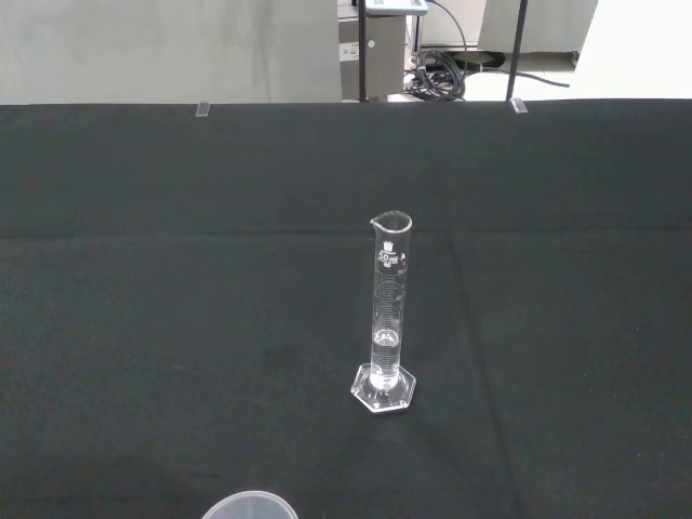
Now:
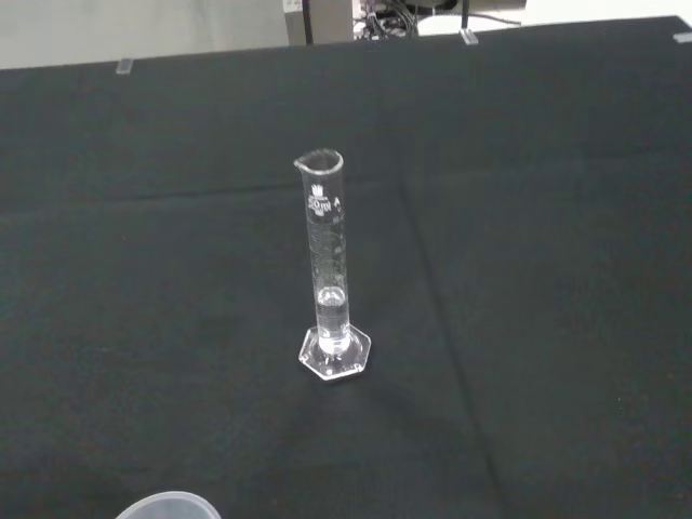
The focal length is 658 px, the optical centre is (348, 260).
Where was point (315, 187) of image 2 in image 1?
[386, 243]
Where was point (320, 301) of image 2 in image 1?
[376, 340]
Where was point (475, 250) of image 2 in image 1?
[514, 306]
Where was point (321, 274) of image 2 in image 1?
[381, 317]
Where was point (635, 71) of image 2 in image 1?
[673, 151]
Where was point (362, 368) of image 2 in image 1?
[407, 404]
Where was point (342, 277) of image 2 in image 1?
[398, 322]
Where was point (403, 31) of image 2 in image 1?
[451, 85]
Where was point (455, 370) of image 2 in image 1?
[491, 414]
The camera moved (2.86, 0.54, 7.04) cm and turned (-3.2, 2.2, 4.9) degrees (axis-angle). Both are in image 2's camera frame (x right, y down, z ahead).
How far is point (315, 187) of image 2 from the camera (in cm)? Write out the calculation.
In image 1: (386, 243)
Lens distortion: small
Without the rotation = (386, 243) rotated by (3.2, -2.2, -4.9) degrees = (358, 204)
Parallax in x = 358 − 315 = 43 px
Pixels from centre = 358 − 348 = 10 px
Depth = (focal length × move right − pixels from centre × move ahead) / parallax = (658 × 2.86 − 10 × 7.04) / 43 = (1881.88 − 70.4) / 43 = 1811.48 / 43 = 42.1 cm
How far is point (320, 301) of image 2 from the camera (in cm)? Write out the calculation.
In image 1: (376, 340)
Lens distortion: small
Without the rotation = (376, 340) rotated by (3.2, -2.2, -4.9) degrees = (356, 301)
Parallax in x = 356 − 320 = 36 px
Pixels from centre = 356 − 348 = 8 px
Depth = (focal length × move right − pixels from centre × move ahead) / parallax = (658 × 2.86 − 8 × 7.04) / 36 = (1881.88 − 56.32) / 36 = 1825.56 / 36 = 50.7 cm
